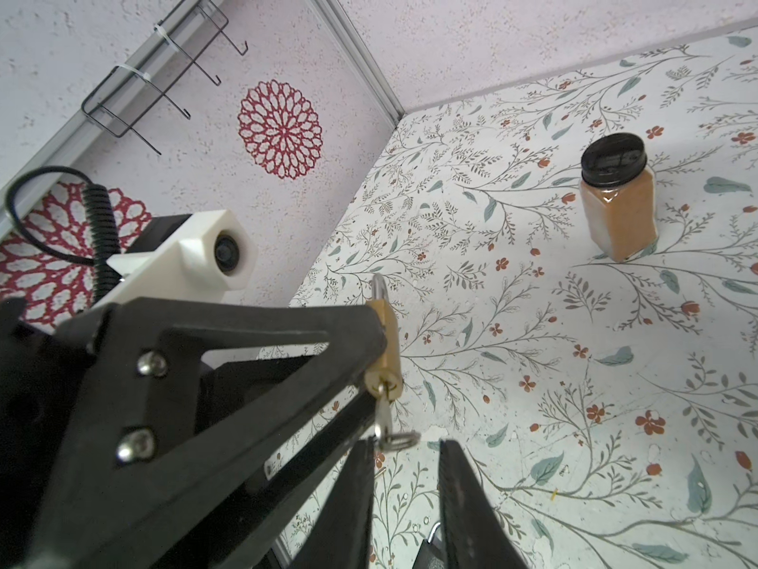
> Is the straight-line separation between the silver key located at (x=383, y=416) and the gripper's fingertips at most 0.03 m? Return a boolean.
true
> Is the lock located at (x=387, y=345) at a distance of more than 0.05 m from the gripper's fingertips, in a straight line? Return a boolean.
false
